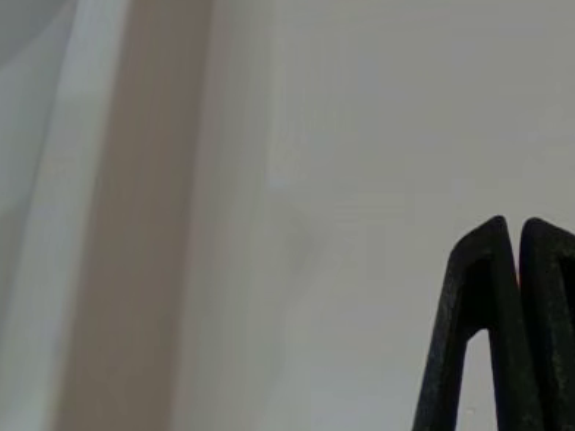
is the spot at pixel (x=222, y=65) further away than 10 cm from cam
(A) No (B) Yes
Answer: B
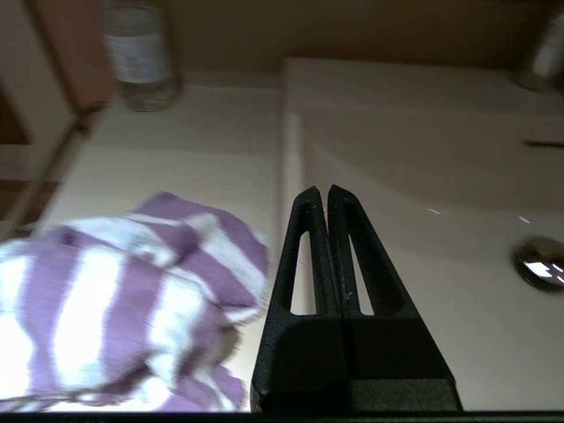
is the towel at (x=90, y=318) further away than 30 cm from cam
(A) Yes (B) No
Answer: B
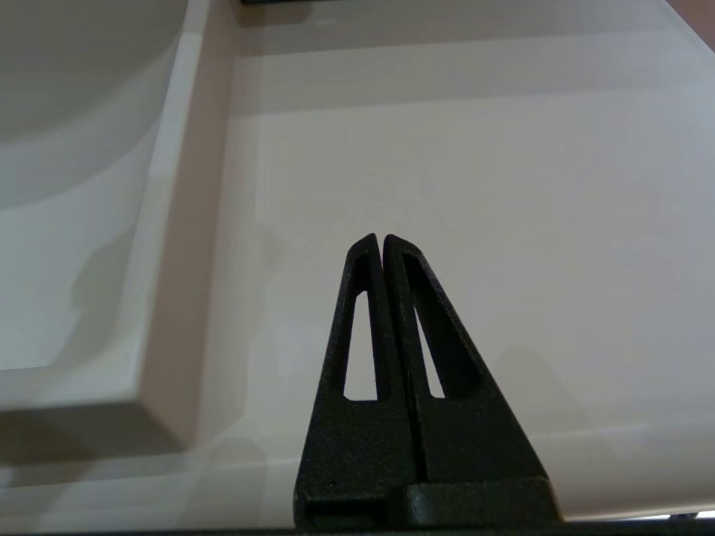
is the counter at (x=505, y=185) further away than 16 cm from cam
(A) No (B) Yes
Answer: B
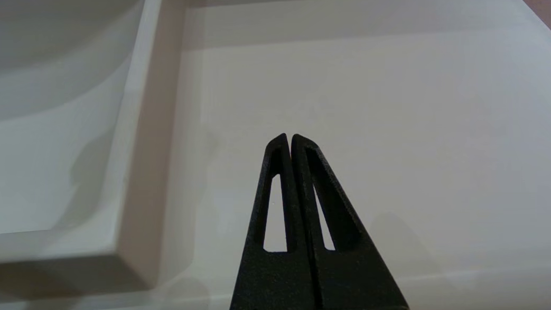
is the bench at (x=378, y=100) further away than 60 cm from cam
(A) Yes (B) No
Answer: B
